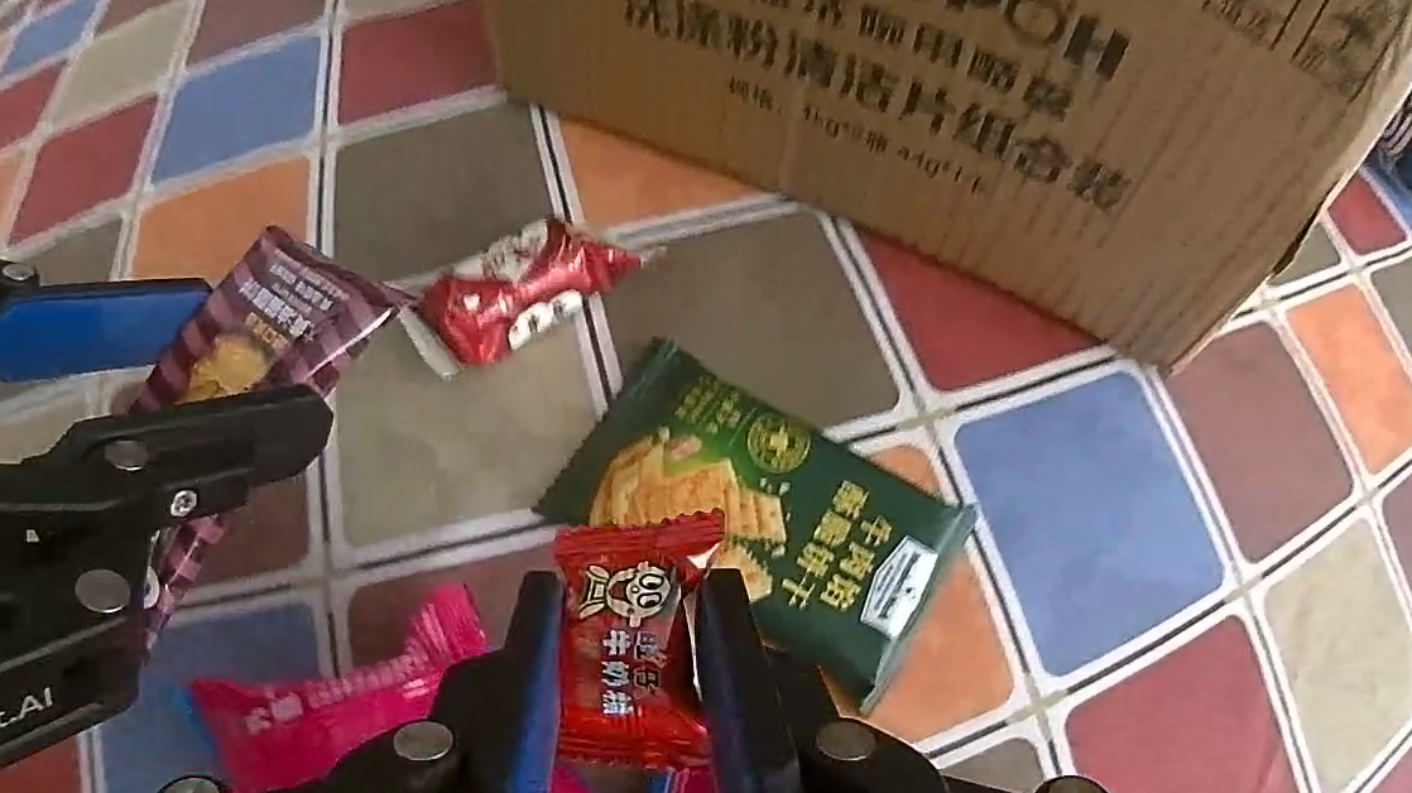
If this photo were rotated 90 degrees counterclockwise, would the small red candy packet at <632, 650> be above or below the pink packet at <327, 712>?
Above.
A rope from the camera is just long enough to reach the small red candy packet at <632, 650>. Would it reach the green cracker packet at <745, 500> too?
No.
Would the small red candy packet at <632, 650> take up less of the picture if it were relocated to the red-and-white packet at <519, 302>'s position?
Yes.
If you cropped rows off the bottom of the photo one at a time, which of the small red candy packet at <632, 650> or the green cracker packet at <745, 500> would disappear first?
The small red candy packet.
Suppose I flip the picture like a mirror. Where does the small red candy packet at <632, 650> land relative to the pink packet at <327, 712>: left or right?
Left.
